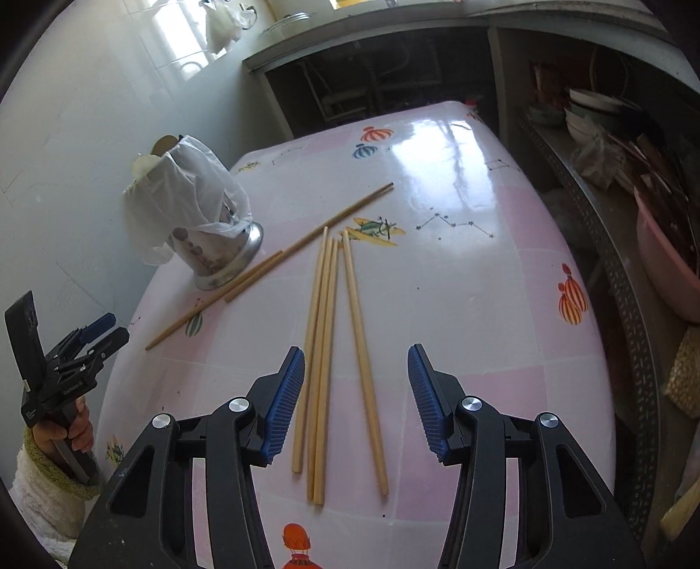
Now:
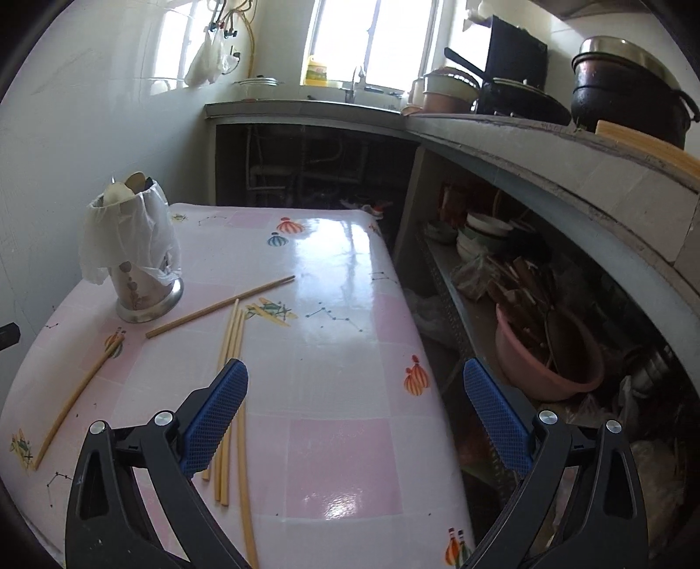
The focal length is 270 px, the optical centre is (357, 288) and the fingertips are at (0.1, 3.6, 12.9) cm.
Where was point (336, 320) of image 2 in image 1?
[456, 227]
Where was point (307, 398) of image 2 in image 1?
[432, 345]
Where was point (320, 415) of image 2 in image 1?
[451, 369]
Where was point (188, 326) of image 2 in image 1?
[272, 275]
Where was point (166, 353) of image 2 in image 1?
[249, 314]
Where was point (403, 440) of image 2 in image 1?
[560, 396]
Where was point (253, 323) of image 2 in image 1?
[350, 251]
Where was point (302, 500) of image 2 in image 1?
[418, 495]
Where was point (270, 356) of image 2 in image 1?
[377, 290]
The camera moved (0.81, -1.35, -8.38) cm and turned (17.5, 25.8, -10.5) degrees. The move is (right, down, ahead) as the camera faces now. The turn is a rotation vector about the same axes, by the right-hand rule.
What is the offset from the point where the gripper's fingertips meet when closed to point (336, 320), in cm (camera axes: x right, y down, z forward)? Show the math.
In image 1: (456, 227)
Lens distortion: small
Corrected for the turn = (456, 227) rotated by (-17.5, -25.8, 10.5) degrees = (331, 319)
Parallax in x = 331 − 336 = -5 px, too small to triangulate
Estimated depth ≈ 34.4 cm
Right of the camera = (x − centre x) × depth / focal length = (336 − 357) × 34.4 / 270 = -2.7 cm
Down from the camera = (y − centre y) × depth / focal length = (320 − 288) × 34.4 / 270 = 4.1 cm
Offset = (right, down, depth) − fingertips = (-2.7, 4.1, 34.4) − (0.1, 3.6, 12.9) = (-2.8, 0.5, 21.5) cm
Between the fingers? no
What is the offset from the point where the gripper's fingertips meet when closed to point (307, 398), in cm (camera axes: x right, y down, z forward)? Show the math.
In image 1: (432, 345)
Lens distortion: too large to triangulate
Estimated depth ≈ 24.8 cm
Right of the camera ≈ -4.9 cm
Down from the camera ≈ 10.8 cm
Offset = (right, down, depth) − fingertips = (-4.9, 10.8, 24.8) − (0.1, 3.6, 12.9) = (-5.0, 7.2, 11.9) cm
Between the fingers? no
